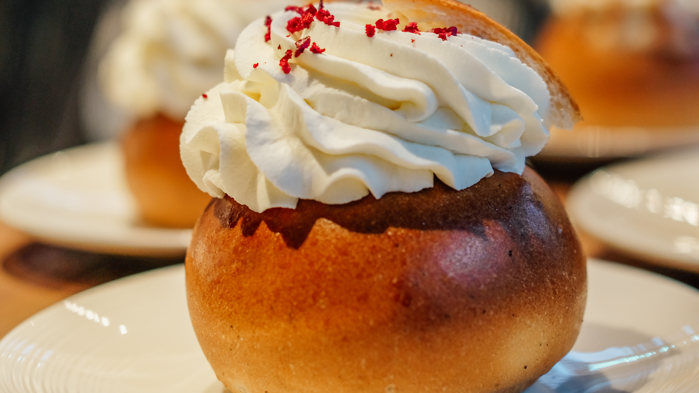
1. How far does the camera sit from the golden brown bun located at (389, 300) (centimeters)?
36.7 centimeters
